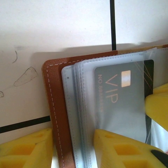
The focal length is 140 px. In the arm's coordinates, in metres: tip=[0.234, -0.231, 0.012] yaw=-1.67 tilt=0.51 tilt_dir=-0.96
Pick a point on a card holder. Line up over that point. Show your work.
Card holder: pixel (54, 105)
Where the gripper would land: (74, 135)
Gap right in the image ≈ -0.013 m
Gap up in the image ≈ 0.024 m
Image right, in the arm's axes = (cos(yaw), sin(yaw)) = (cos(-1.67), sin(-1.67)) = (-0.099, -0.995)
Image up, in the arm's axes = (-sin(yaw), cos(yaw)) = (0.995, -0.099)
Move = gap right * image right + gap up * image up = -0.013 * (-0.099, -0.995) + 0.024 * (0.995, -0.099) = (0.025, 0.011) m
New position = tip + move = (0.234, -0.231) + (0.025, 0.011) = (0.259, -0.220) m
Distance to move = sqrt(0.025^2 + 0.011^2) = 0.027 m
Lined up before moving (within 0.02 m)? 0.027 >= 0.02, so no
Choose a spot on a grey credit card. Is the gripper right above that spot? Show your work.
Grey credit card: pixel (120, 98)
Where the gripper would land: (74, 135)
Gap right in the image ≈ 0.031 m
Gap up in the image ≈ 0.025 m
Image right, in the arm's axes = (cos(yaw), sin(yaw)) = (cos(-1.67), sin(-1.67)) = (-0.099, -0.995)
Image up, in the arm's axes = (-sin(yaw), cos(yaw)) = (0.995, -0.099)
Move = gap right * image right + gap up * image up = 0.031 * (-0.099, -0.995) + 0.025 * (0.995, -0.099) = (0.022, -0.033) m
New position = tip + move = (0.234, -0.231) + (0.022, -0.033) = (0.256, -0.264) m
Distance to move = sqrt(0.022^2 + (-0.033)^2) = 0.040 m
Lined up (within 0.02 m)? 0.040 >= 0.02, so no
